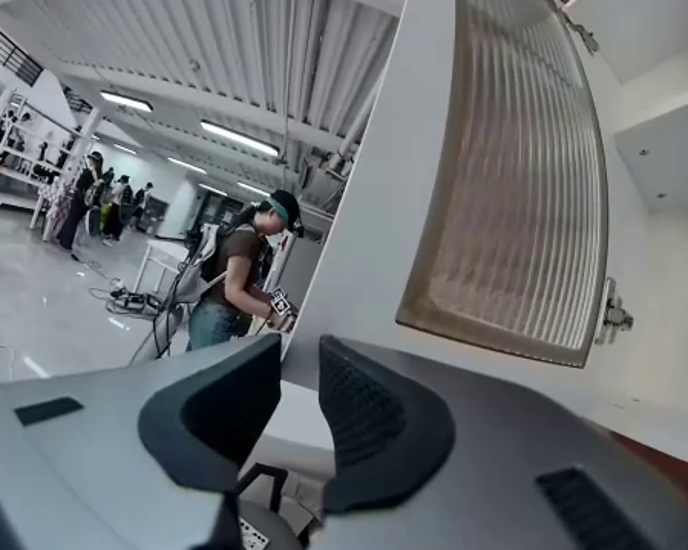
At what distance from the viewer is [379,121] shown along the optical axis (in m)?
0.107

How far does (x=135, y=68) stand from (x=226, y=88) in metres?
1.502

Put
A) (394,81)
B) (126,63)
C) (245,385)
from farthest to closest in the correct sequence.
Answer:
(126,63), (394,81), (245,385)

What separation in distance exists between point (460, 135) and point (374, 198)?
74mm

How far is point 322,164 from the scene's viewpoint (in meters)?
3.120

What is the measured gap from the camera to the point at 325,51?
4.331 feet

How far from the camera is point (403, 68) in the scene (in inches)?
4.04

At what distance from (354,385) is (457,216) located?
10.6 centimetres

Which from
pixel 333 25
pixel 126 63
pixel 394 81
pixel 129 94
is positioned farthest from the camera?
pixel 129 94

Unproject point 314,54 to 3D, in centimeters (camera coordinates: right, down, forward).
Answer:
(-16.6, -178.8, 136.4)

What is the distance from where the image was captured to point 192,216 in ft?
10.770

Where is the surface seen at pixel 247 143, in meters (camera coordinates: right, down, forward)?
(-1.244, -1.716, 2.536)

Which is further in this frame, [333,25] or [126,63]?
[126,63]

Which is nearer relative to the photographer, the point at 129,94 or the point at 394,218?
the point at 394,218

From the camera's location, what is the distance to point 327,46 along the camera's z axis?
49.88 inches

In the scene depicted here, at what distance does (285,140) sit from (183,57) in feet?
5.364

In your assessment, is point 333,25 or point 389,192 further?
point 333,25

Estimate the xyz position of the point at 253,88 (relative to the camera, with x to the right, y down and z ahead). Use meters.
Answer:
(-0.960, -2.079, 1.925)

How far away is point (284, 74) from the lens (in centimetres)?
164.7

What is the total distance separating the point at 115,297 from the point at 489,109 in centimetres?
322.5

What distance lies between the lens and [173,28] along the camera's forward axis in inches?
39.39

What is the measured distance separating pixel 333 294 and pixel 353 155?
2.545 metres

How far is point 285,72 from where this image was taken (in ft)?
5.312
